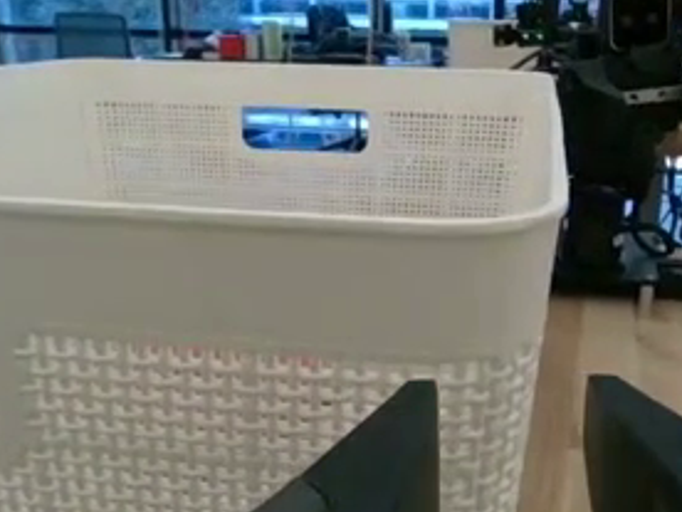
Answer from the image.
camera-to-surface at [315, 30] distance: 429.1cm
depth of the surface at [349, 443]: 8.4cm
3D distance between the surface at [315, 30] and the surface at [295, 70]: 395.3cm
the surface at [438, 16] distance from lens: 411.7cm
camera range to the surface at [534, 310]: 14.6cm
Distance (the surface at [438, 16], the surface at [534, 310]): 418.8cm
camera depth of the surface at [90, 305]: 15.3cm
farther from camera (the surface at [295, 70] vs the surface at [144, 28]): the surface at [144, 28]
